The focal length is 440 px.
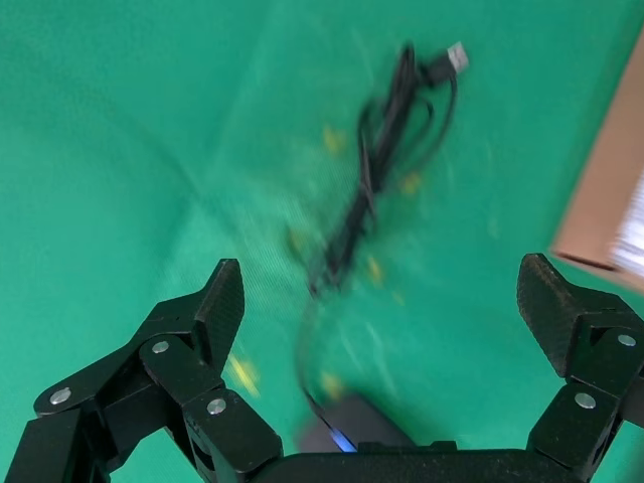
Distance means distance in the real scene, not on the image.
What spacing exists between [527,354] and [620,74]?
0.221 meters

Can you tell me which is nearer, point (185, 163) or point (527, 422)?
point (185, 163)

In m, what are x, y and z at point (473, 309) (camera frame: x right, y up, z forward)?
(0.109, -0.049, 0.309)

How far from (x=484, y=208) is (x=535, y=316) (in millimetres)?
177

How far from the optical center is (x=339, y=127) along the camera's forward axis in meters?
0.260

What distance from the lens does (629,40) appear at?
0.307 metres

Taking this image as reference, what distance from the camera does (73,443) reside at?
0.079 metres

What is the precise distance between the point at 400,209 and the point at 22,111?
0.684ft

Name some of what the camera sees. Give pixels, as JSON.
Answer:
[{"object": "mouse", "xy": [356, 435]}]

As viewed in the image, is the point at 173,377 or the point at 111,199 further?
the point at 111,199

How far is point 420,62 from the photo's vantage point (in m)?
0.267

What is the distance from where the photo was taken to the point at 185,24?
231 millimetres

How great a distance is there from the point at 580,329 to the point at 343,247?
0.175 m

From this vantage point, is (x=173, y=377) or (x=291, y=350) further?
(x=291, y=350)

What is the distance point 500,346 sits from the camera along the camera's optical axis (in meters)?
0.320

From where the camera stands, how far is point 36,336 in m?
0.240

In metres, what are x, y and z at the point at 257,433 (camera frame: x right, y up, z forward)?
(-0.011, -0.033, 0.076)

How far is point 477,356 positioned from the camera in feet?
1.036
